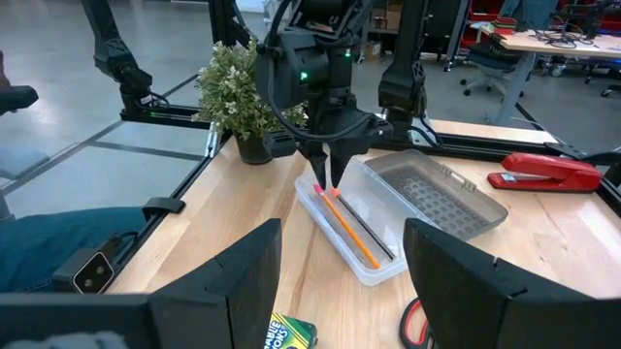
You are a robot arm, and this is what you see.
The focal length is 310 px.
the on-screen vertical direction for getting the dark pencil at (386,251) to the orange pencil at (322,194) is up
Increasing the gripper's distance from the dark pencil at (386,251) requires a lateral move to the left.
